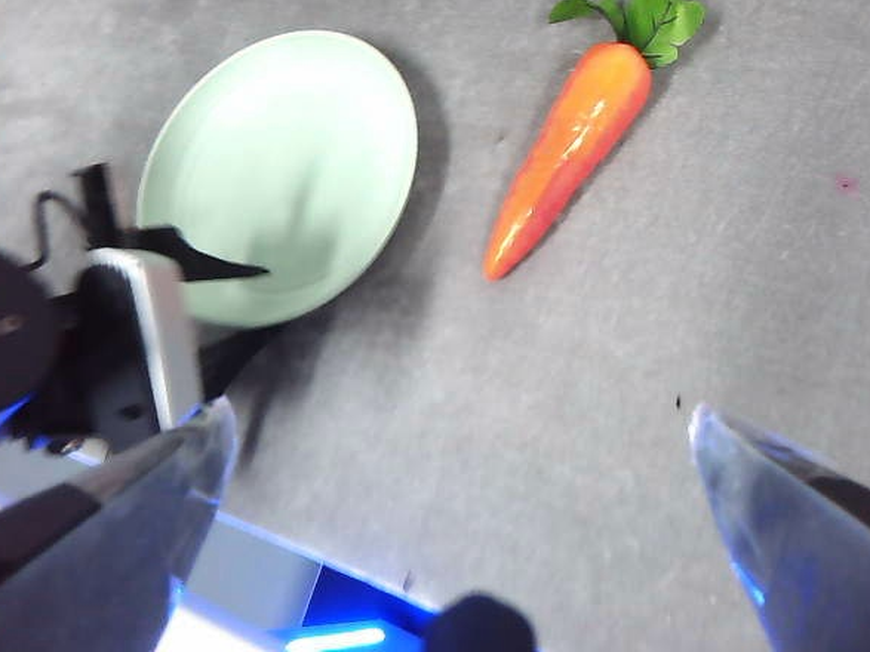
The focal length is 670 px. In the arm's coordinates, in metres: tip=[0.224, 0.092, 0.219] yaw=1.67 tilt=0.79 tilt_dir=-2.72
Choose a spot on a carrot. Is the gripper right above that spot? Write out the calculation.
Carrot: pixel (569, 148)
Spot straight below the gripper: (596, 499)
Gap right in the image ≈ 0.002 m
Gap up in the image ≈ 0.172 m
Image right, in the arm's axes = (cos(yaw), sin(yaw)) = (cos(1.67), sin(1.67)) = (-0.099, 0.995)
Image up, in the arm's axes = (-sin(yaw), cos(yaw)) = (-0.995, -0.099)
Move = gap right * image right + gap up * image up = 0.002 * (-0.099, 0.995) + 0.172 * (-0.995, -0.099) = (-0.171, -0.015) m
Target = tip + move = (0.224, 0.092) + (-0.171, -0.015) = (0.053, 0.077) m
Distance to move = sqrt((-0.171)^2 + (-0.015)^2) = 0.172 m
Lined up (within 0.02 m)? 0.172 >= 0.02, so no
